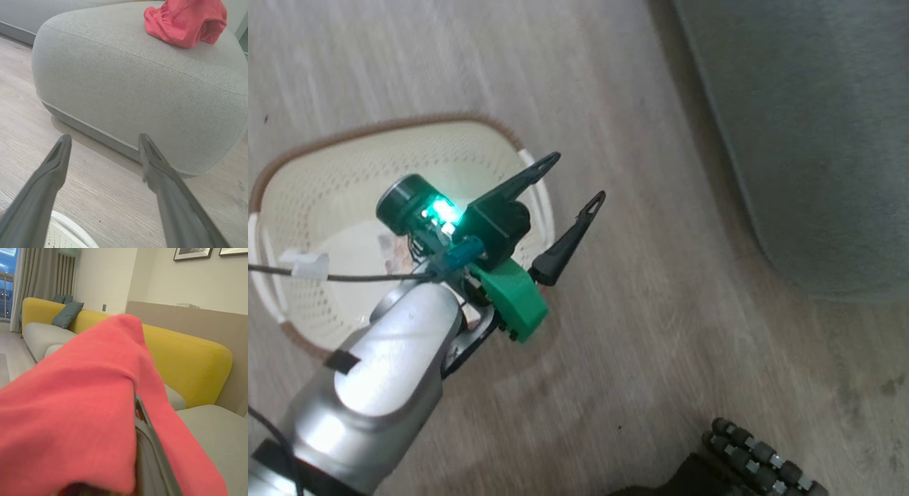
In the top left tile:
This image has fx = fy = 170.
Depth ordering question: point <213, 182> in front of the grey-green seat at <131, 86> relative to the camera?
Nope.

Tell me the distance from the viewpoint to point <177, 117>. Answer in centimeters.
About 37.8 cm.

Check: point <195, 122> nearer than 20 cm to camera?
Nope.

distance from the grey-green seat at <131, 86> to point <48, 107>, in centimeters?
About 32.2 cm.

